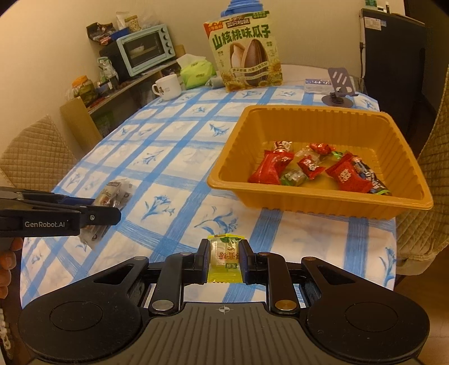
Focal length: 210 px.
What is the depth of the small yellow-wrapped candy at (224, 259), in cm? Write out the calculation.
True span ≈ 3.4 cm
Edges: (224, 283), (226, 233)
Span in the image = √((226 - 224)² + (283 - 233)²) = 50 px
Distance = focal length · true span / span in the image = 210 · 3.4 / 50 = 14.3 cm
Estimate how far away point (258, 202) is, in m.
0.272
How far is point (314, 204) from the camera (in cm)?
23.7
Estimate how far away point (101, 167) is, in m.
0.487
